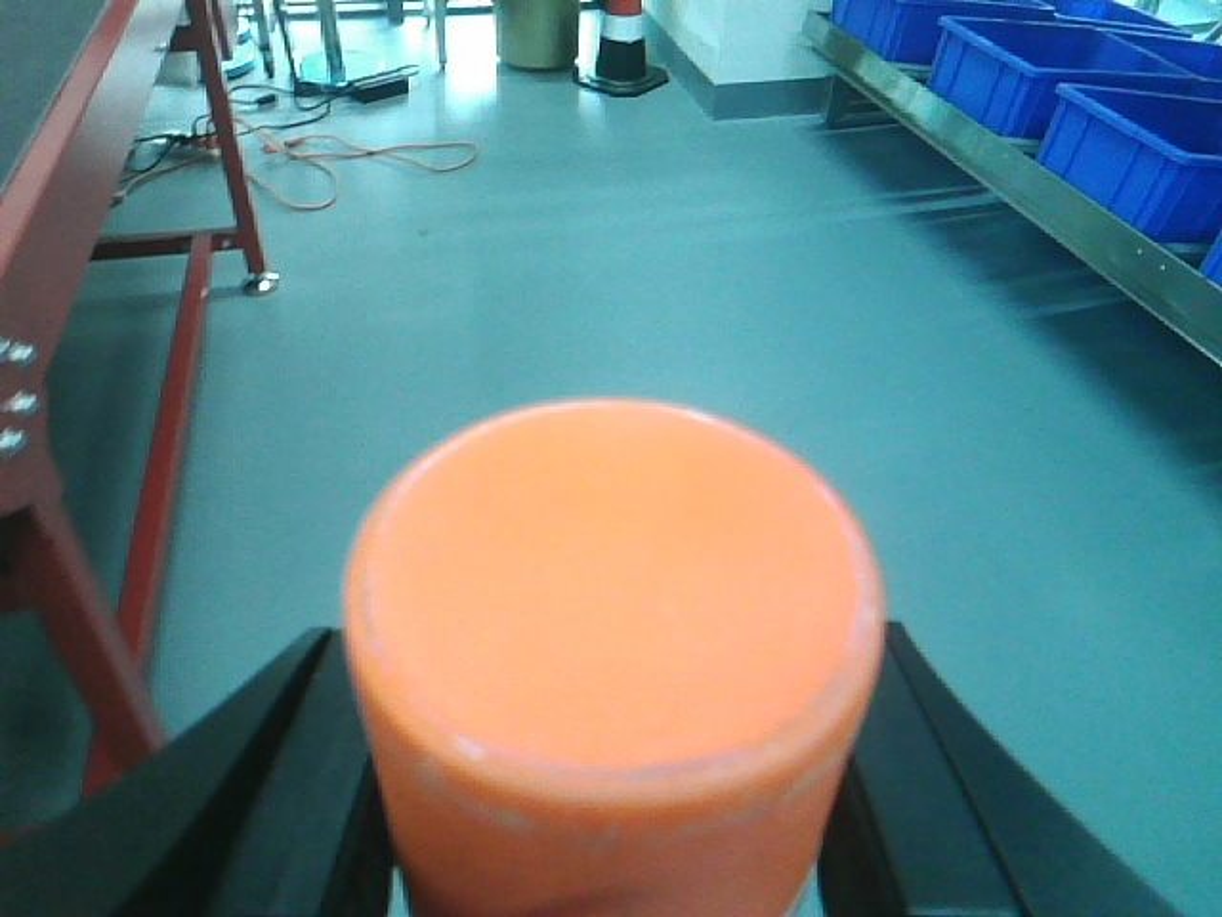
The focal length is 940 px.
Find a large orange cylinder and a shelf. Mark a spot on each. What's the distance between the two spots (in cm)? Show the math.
Large orange cylinder: at (611, 612), depth ~ 8.6 cm
Shelf: at (1012, 182), depth ~ 193.8 cm
Offset in the image plane ~ 99.9 cm
Depth offset = 193.8 - 8.6 = 185.2 cm
Straight-line distance = sqrt(offset in the image plane**2 + depth offset**2) = sqrt(99.9**2 + 185.2**2) = 210.4 cm
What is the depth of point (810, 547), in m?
0.09
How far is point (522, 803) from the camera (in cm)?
7.6
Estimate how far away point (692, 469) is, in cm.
9.7
